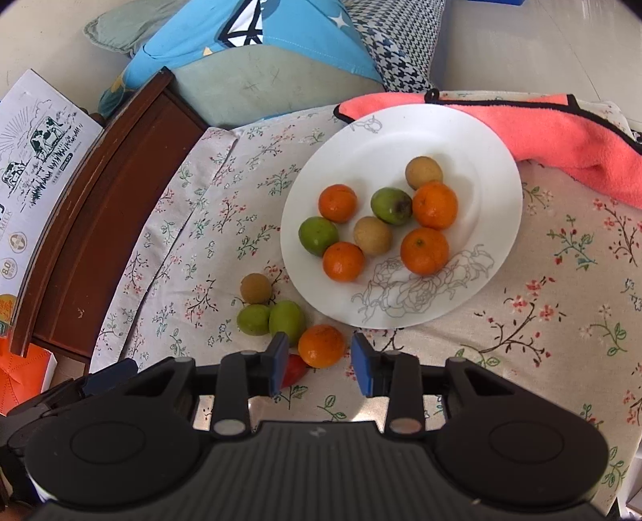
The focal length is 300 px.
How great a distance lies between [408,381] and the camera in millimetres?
77

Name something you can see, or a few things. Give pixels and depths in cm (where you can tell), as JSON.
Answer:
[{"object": "white plate", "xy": [474, 144], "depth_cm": 19.7}, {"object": "coral towel", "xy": [562, 136]}, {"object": "brown fruit", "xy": [256, 287], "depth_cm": 24.8}, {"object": "orange", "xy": [321, 346], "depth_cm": 19.2}]

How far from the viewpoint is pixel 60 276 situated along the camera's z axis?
303mm

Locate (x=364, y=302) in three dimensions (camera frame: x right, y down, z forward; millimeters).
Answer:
(34, 22, 207)

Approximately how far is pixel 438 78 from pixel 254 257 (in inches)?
26.53

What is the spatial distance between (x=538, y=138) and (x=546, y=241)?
0.08m

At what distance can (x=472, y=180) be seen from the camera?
0.641 ft

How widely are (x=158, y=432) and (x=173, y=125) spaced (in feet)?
1.69

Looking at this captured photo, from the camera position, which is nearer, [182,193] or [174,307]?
[174,307]

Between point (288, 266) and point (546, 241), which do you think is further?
point (288, 266)

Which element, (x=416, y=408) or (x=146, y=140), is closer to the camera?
(x=416, y=408)

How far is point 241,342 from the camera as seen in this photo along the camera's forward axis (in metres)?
0.26

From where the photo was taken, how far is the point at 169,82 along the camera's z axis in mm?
404

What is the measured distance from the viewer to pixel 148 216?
0.41 m

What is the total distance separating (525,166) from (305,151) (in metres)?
0.25

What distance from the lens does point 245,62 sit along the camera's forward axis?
335mm

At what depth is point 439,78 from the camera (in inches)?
24.07

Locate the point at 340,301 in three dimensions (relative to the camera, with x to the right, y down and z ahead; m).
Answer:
(0.018, 0.023, 0.218)
